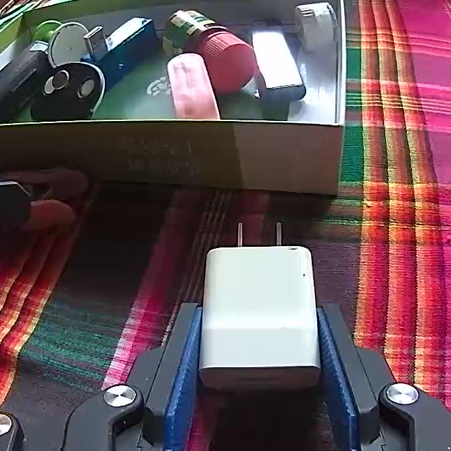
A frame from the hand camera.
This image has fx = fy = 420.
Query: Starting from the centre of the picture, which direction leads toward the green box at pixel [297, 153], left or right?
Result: right
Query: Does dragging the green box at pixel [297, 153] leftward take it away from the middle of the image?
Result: no
